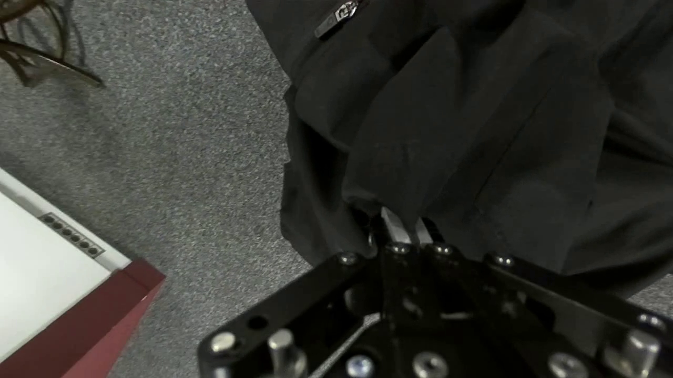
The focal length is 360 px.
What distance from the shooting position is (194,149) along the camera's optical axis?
138.5 cm

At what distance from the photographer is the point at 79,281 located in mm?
1520

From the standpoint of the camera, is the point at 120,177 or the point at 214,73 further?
the point at 120,177

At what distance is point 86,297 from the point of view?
1.489 meters

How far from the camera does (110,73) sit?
1340 mm

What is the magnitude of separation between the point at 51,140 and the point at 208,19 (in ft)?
3.141

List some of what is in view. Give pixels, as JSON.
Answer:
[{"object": "black fabric", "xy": [472, 142]}]

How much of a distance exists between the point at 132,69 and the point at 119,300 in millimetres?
964

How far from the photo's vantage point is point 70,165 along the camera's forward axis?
1586mm

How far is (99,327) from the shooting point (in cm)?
143.1

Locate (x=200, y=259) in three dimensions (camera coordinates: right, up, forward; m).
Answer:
(-0.592, -0.319, 1.626)

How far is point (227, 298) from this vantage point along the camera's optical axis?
1.686 m

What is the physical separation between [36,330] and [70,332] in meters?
0.104

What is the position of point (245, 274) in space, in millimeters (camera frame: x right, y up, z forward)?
(-380, -381, 1594)

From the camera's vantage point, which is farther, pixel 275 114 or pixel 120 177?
pixel 120 177

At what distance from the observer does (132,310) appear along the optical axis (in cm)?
155.9

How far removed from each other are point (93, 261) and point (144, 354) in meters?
0.745

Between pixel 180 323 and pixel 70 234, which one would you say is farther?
pixel 180 323
